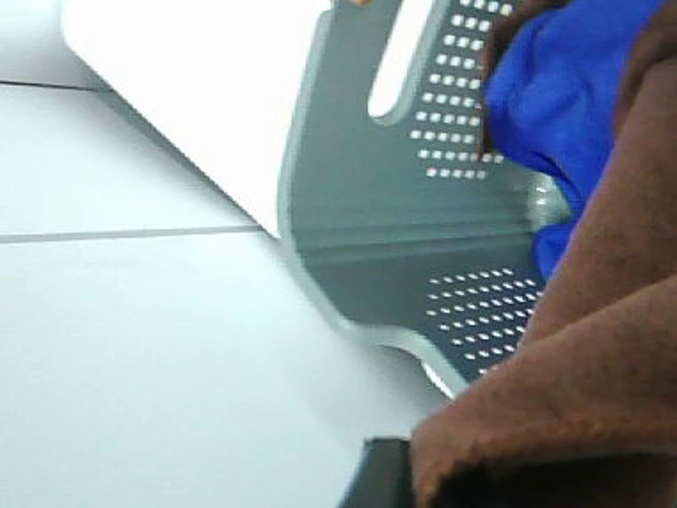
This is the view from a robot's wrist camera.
Quick one: depth of the blue cloth located at [590, 80]? No need to be exact. Answer: 0.43 m.
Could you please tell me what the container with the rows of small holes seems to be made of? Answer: It seems to be made of plastic.
Tell me the distance between the camera and the point at [459, 194]. No need to be exact. Answer: 0.49 m.
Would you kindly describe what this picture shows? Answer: The picture shows a grey perforated basket on a white surface, with bright blue fabric in it and brown fabric hanging across the right side of the view.
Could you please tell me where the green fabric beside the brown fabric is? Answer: The fabric beside the brown one is actually blue, and it is in the upper right of the picture, partly inside the basket.
Give me the depth of the grey basket located at [379, 222]. No need to be exact. Answer: 0.46 m.
